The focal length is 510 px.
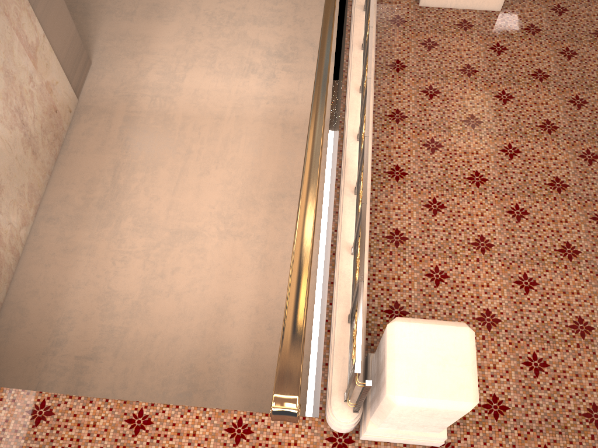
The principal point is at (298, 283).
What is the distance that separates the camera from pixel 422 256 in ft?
11.1

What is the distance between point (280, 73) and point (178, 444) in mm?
6881

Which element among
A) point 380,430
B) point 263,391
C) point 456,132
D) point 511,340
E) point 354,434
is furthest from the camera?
point 263,391

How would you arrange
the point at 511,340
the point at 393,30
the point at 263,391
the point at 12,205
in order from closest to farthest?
the point at 511,340
the point at 393,30
the point at 263,391
the point at 12,205

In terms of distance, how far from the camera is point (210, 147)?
7.57 meters

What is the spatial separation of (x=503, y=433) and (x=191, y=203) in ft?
17.6

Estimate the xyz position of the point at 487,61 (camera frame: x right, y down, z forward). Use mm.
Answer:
(1529, -1799, 4176)

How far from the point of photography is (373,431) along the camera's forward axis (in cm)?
268

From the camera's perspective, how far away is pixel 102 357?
20.2 ft

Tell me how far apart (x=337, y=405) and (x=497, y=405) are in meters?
0.97

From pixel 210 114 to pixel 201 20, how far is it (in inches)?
85.2

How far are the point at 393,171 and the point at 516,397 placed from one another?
1.72 m

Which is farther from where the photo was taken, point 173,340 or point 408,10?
point 173,340

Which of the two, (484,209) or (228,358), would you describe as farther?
(228,358)

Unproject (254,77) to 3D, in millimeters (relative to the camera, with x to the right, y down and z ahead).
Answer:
(-703, -3285, 8206)

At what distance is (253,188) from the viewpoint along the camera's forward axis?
7259 millimetres

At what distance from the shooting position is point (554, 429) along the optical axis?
2891 mm

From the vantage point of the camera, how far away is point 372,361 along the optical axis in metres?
2.75

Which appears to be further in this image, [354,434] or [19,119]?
[19,119]

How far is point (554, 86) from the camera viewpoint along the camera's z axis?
4055 millimetres

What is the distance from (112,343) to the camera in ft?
20.5

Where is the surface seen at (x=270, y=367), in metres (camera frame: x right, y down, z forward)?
(-0.34, 1.00, 6.12)

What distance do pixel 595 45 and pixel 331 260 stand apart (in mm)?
3028
